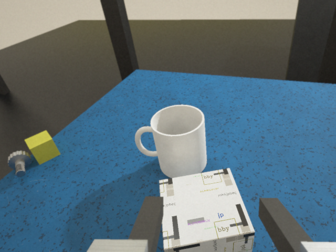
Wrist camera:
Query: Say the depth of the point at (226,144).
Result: About 19.2in
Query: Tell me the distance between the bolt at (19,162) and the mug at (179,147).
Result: About 12.9in
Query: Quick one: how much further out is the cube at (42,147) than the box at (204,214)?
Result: About 7.9in
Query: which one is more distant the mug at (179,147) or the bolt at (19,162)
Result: The bolt
